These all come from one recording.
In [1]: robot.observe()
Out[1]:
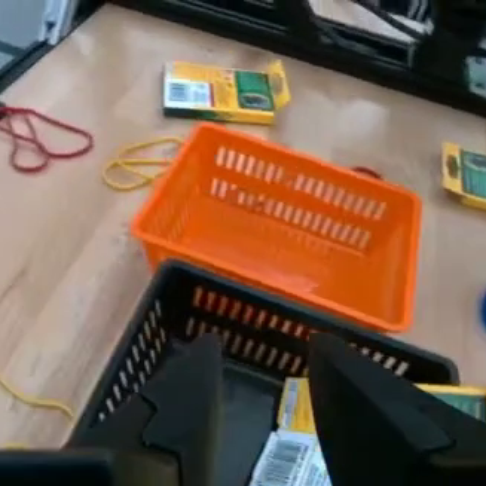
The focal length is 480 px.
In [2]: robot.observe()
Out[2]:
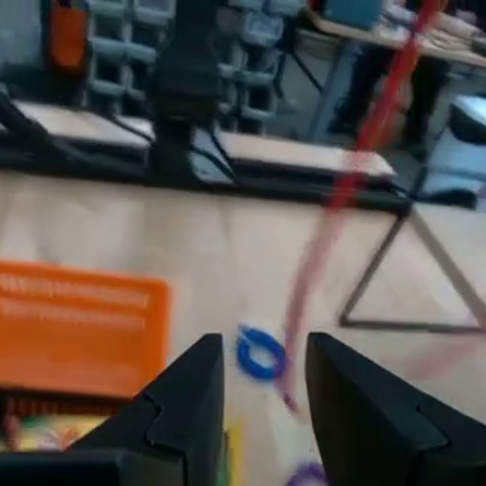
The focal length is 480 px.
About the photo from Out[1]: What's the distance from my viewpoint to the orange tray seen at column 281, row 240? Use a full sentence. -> The orange tray seen at column 281, row 240 lies at roughly 34.1 centimetres from the camera.
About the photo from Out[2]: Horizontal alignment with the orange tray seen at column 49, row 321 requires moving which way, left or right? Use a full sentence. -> Horizontally, the orange tray seen at column 49, row 321 is offset from the gripper to the left.
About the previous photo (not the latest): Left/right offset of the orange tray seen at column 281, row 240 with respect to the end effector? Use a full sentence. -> The left/right displacement of the orange tray seen at column 281, row 240 relative to the tool tip is 3.5 centimetres to the right.
